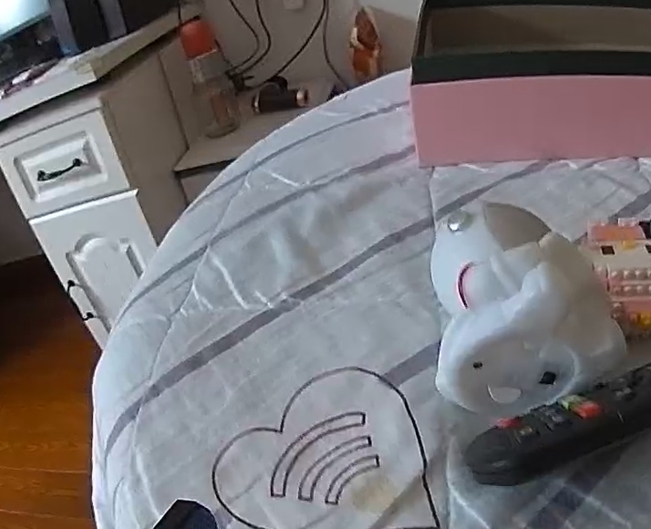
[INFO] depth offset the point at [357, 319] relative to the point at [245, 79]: -1205 millimeters
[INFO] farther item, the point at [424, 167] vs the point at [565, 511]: the point at [424, 167]
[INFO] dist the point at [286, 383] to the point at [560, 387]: 88 millimeters
